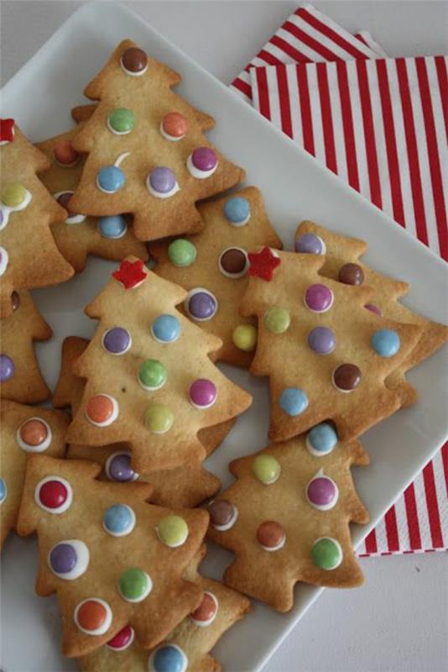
The candy button seen at x=69, y=559 width?
0.013 m
Estimate the distance that separates the candy button seen at x=69, y=559 and the tree-shaped sugar cookie seen at x=150, y=375.
0.068 m
Report the depth value at the candy button seen at x=69, y=559.
0.455 m
For this image, determine the depth of the tree-shaped sugar cookie seen at x=150, y=375.
0.466 m
